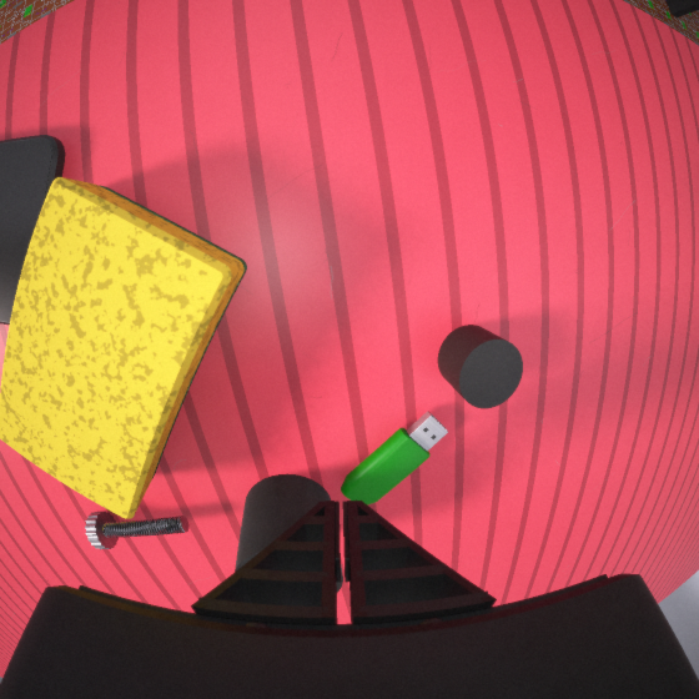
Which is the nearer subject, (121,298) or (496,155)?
(121,298)

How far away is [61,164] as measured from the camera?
0.092 m

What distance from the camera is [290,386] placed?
0.132 m

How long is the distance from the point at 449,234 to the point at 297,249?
2.15 inches

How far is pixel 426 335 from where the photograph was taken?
13.3 centimetres

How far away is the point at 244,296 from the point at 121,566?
172 mm

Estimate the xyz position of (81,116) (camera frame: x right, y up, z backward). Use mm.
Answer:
(-101, 88, -90)

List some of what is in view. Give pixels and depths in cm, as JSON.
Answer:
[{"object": "sponge", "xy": [107, 338], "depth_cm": 8.8}, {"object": "plug", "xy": [393, 461], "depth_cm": 13.8}, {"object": "cap", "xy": [479, 366], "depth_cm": 11.6}, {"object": "bolt", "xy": [107, 529], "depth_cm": 12.9}]

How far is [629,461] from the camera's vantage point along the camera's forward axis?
17.9 centimetres

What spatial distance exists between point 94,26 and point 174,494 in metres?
0.206

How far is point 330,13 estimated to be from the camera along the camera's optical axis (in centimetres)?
9.2

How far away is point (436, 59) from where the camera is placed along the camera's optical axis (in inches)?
4.02

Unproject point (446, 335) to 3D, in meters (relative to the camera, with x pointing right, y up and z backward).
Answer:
(0.037, 0.005, -0.134)

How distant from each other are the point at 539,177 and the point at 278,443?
0.150m

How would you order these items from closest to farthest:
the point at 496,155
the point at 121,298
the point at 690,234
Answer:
1. the point at 121,298
2. the point at 496,155
3. the point at 690,234

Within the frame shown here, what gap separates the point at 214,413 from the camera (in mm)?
132

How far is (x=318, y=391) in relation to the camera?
5.29 inches
